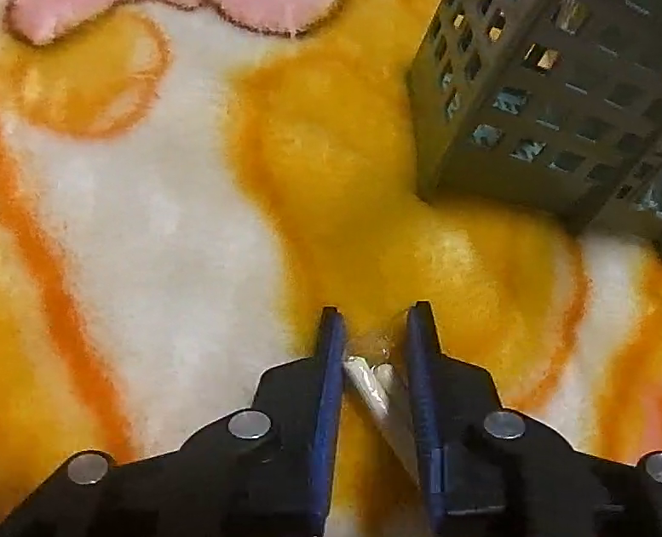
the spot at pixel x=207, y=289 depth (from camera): 12.0 cm.
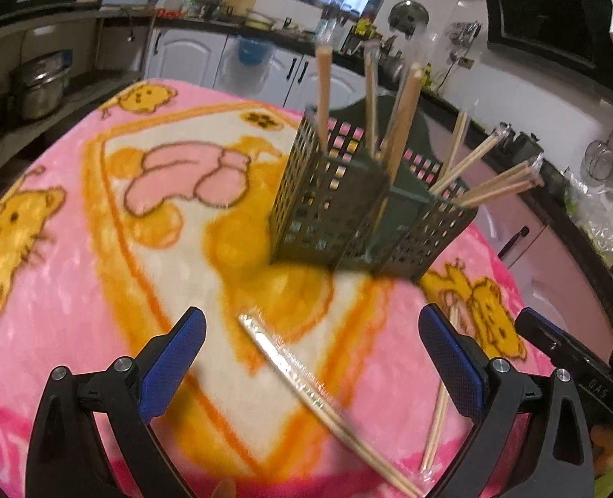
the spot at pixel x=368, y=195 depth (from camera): 19.2 cm.
